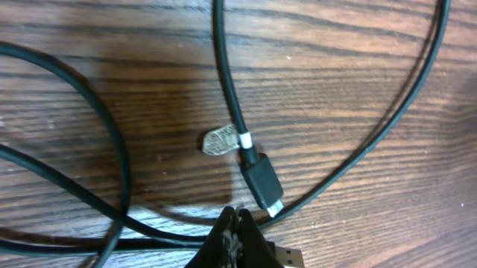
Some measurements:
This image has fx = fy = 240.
By how much, and which way, is the small white paper label off to the side of the gripper?
Left 0.6 centimetres.

I need to know whether the plug @ (258, 174) is less than 5 centimetres from the hand's fingertips.
Yes.

Teleop check: in the wrist view, should I jog up or down to line up with the small white paper label, and how far?
Up 3.1 centimetres.

Along the approach vector, what's the offset from the TCP to the small white paper label?
1.1 centimetres.

